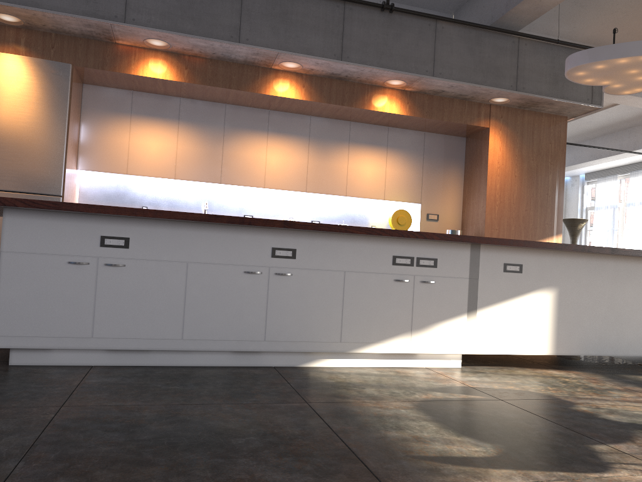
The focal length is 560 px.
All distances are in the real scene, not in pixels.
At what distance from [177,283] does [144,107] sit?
10.5ft

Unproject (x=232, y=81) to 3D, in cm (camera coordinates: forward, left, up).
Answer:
(567, 114, 175)

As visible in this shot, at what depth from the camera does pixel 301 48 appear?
537cm

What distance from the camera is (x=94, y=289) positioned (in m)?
3.32

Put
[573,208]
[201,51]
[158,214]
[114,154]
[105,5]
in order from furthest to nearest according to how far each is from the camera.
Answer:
[573,208] > [114,154] > [201,51] > [105,5] > [158,214]

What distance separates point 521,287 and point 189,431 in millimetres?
2829

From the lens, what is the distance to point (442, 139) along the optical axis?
6955 mm

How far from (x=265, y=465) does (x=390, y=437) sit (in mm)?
600

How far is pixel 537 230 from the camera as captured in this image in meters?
6.70

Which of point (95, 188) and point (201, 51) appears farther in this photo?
point (95, 188)

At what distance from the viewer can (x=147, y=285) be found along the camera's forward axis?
341 cm

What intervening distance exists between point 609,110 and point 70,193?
372 inches

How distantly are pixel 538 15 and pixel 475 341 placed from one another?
379cm

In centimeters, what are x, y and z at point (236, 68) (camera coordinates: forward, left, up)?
(568, 111, 188)

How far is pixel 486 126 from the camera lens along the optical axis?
21.4 ft

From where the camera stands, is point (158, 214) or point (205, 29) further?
point (205, 29)

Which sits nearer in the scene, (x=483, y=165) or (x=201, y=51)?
(x=201, y=51)

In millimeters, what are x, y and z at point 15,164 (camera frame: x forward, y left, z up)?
(5019, 2972, 798)

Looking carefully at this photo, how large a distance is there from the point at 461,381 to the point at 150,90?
4.40 m

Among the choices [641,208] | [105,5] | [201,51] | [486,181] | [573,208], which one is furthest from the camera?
[573,208]

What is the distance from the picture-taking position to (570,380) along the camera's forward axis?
383cm

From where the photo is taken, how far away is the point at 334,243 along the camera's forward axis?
3761 mm

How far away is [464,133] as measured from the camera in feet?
22.6
